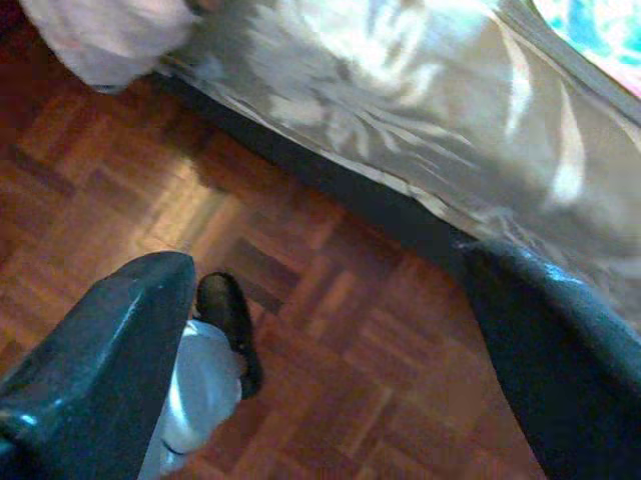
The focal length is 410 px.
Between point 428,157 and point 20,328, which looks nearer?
point 428,157

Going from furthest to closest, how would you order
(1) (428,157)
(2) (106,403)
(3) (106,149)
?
(3) (106,149), (1) (428,157), (2) (106,403)

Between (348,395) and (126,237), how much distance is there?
45.2 centimetres

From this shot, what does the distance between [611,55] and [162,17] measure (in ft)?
0.85

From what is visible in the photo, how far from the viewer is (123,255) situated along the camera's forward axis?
659 millimetres

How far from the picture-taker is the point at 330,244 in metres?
0.67

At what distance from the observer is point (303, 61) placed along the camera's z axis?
10.33 inches

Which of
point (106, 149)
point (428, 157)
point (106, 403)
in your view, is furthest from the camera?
point (106, 149)

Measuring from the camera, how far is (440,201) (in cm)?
36.2

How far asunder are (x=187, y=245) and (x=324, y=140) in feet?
1.22

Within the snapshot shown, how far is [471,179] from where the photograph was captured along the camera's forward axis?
28.3 centimetres

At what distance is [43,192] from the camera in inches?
25.40

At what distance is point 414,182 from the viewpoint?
1.167ft

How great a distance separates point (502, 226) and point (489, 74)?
0.14 metres

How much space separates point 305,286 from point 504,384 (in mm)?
593

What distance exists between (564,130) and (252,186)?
0.49m

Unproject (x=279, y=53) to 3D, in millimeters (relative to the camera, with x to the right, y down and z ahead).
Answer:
(-27, -123, 268)

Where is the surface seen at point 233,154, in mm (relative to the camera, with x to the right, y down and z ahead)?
(-139, -133, 650)

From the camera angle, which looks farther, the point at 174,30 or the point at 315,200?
the point at 315,200

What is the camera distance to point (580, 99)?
230mm

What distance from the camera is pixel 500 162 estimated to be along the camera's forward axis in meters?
0.26

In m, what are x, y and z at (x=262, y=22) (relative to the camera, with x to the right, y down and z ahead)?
(-0.036, -0.135, 0.252)

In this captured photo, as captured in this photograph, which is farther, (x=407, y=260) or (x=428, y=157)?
(x=407, y=260)
